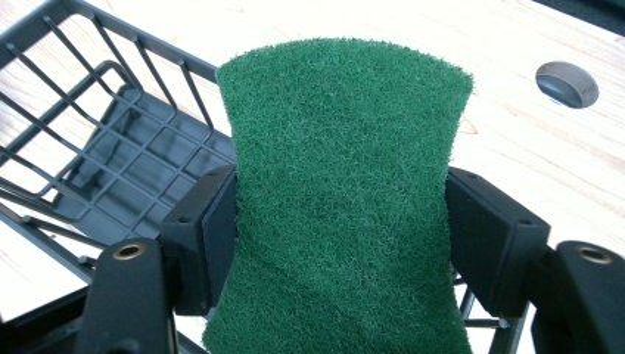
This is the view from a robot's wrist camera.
nearer the camera, the surface at x=565, y=102 or the basket near x=95, y=148	The basket near x=95, y=148
3D dist the surface at x=273, y=101 to the surface at x=375, y=86	0.03 meters
the surface at x=235, y=276 depth estimate	0.09 meters
